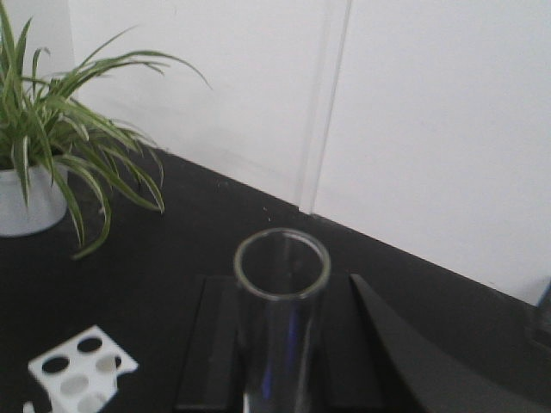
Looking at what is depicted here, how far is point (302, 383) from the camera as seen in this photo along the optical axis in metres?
0.092

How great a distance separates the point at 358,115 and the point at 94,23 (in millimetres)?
703

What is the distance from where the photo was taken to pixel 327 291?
109 mm

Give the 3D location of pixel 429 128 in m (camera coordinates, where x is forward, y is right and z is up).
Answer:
(0.696, 0.250, 0.104)

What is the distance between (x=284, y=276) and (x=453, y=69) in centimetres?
64.0

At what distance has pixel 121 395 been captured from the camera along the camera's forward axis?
0.074m

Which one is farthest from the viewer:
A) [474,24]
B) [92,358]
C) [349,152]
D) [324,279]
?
[349,152]

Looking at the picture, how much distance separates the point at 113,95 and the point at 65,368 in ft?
2.729

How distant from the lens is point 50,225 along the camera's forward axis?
73.0 cm

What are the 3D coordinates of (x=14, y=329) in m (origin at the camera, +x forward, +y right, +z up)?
(0.536, -0.326, -0.172)

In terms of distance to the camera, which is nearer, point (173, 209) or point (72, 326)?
point (72, 326)

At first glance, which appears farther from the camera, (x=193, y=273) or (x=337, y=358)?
(x=193, y=273)

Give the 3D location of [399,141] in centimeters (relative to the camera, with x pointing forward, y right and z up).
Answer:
(73.0, 21.1, 8.7)

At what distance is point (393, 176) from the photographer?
0.758 m

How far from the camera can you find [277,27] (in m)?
0.776

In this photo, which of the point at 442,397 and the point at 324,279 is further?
the point at 324,279

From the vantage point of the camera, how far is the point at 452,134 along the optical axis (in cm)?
68.0

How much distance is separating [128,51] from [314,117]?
19.74 inches

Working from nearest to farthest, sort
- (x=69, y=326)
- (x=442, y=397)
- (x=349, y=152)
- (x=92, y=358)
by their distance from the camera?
(x=442, y=397), (x=92, y=358), (x=69, y=326), (x=349, y=152)

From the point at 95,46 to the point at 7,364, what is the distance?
80.7cm

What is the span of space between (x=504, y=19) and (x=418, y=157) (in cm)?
23.3

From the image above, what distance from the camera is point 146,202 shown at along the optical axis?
823 millimetres

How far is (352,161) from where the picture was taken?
31.13 inches
